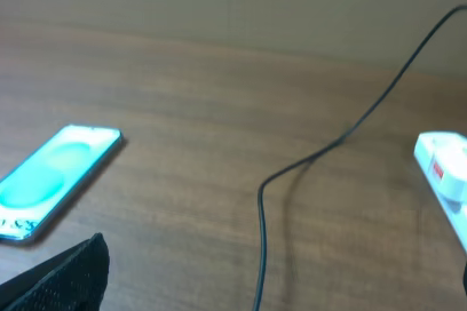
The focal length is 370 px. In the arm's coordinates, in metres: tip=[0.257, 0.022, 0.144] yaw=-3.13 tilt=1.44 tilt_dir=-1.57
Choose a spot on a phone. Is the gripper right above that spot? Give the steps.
Phone: at (9, 215)
Going straight down, the gripper lands: below the picture
Gap right in the picture ≈ -0.209 m
Gap up in the picture ≈ 0.142 m
Picture right, in the arm's axes = (cos(yaw), sin(yaw)) = (cos(-3.13), sin(-3.13)) = (-1.000, -0.012)
Picture up, in the arm's axes = (-sin(yaw), cos(yaw)) = (0.012, -1.000)
Move = gap right × picture right + gap up × picture up = -0.209 × (-1.000, -0.012) + 0.142 × (0.012, -1.000) = (0.211, -0.139) m
Target = tip + move = (0.257, 0.022) + (0.211, -0.139) = (0.468, -0.117) m
Length of the move = √(0.211² + (-0.139)²) = 0.253 m
Lined up (within 0.02 m)? 0.253 ≥ 0.02, so no
